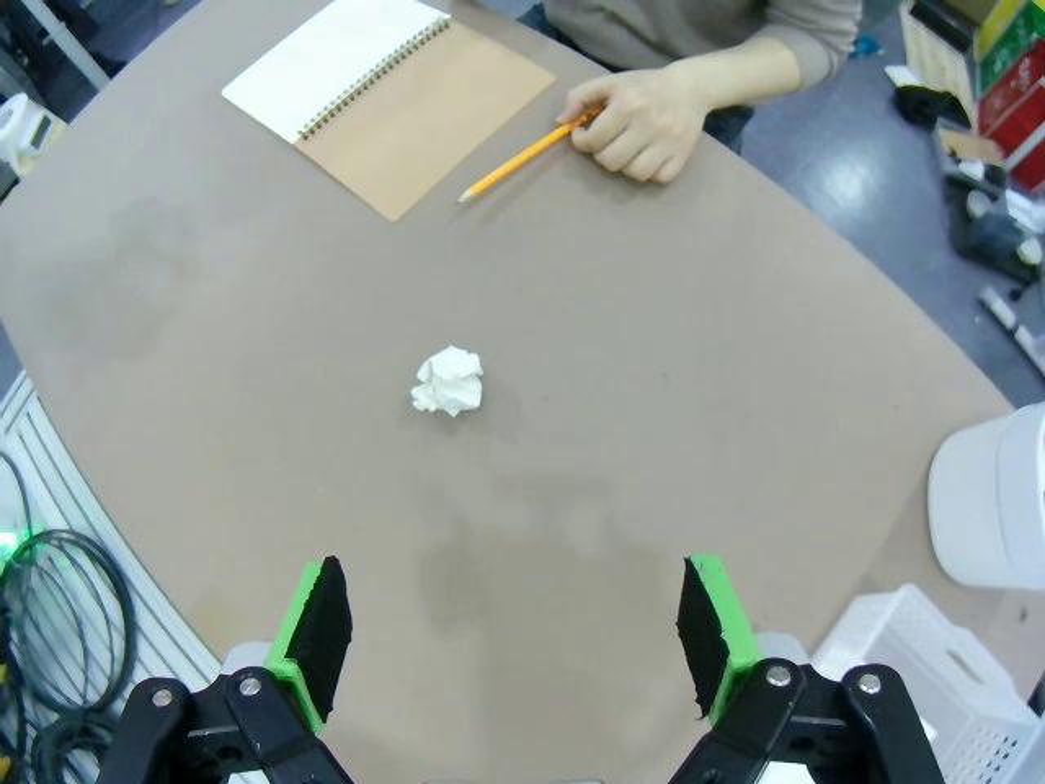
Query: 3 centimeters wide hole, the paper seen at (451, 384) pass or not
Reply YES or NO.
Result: NO
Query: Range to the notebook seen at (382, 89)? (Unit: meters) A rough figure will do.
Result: 0.50 meters
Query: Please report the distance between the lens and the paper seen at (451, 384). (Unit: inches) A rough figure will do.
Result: 16 inches
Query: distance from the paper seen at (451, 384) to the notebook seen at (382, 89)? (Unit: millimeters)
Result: 311 millimeters
